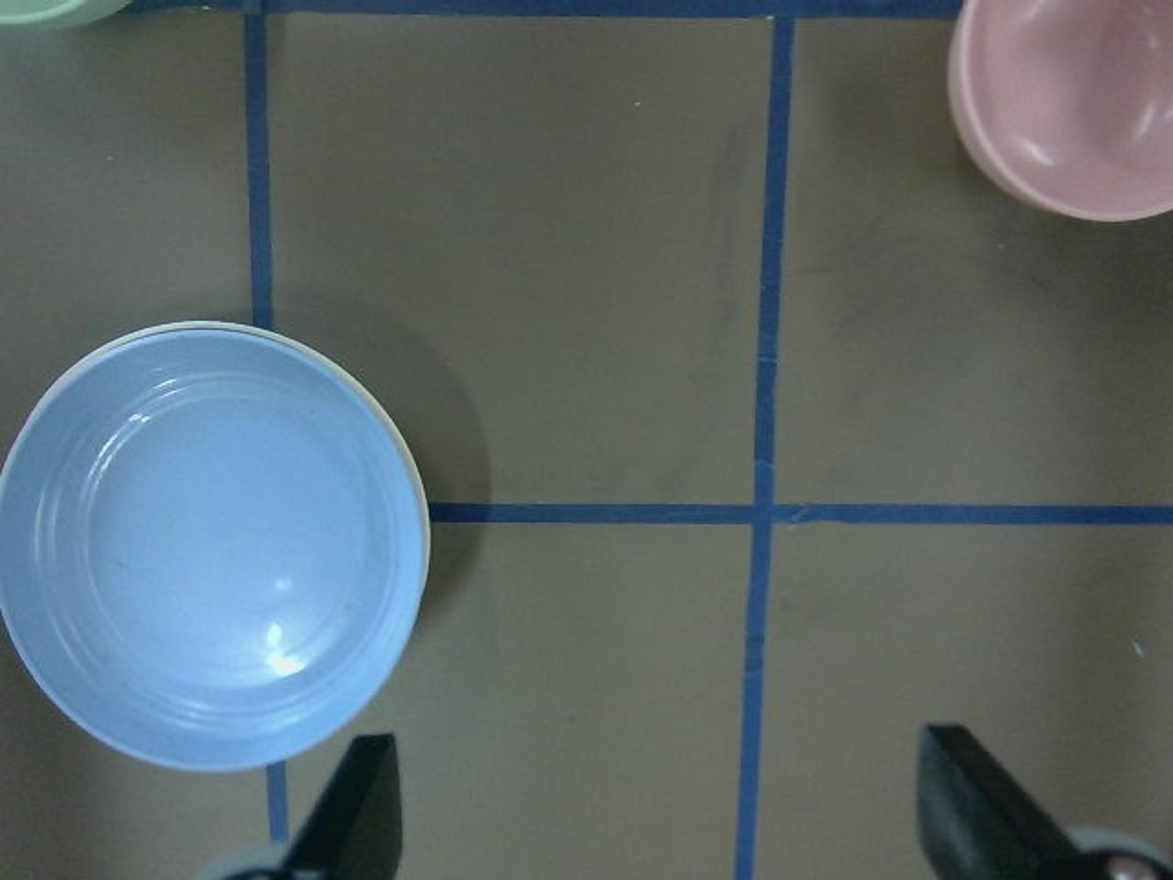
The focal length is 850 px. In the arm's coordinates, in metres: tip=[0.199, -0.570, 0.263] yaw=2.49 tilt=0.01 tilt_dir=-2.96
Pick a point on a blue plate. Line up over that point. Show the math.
Blue plate: at (213, 512)
Where the gripper would land: (611, 512)
Offset right in the picture ≈ -0.196 m
Offset up in the picture ≈ 0.005 m
Picture right, in the arm's axes = (cos(yaw), sin(yaw)) = (cos(2.49), sin(2.49)) = (-0.795, 0.606)
Picture up, in the arm's axes = (-sin(yaw), cos(yaw)) = (-0.606, -0.795)
Move = offset right × picture right + offset up × picture up = -0.196 × (-0.795, 0.606) + 0.005 × (-0.606, -0.795) = (0.153, -0.123) m
New position = tip + move = (0.199, -0.570) + (0.153, -0.123) = (0.352, -0.693) m
Length of the move = √(0.153² + (-0.123)²) = 0.196 m
Lined up already (within 0.02 m)? 0.196 ≥ 0.02, so no
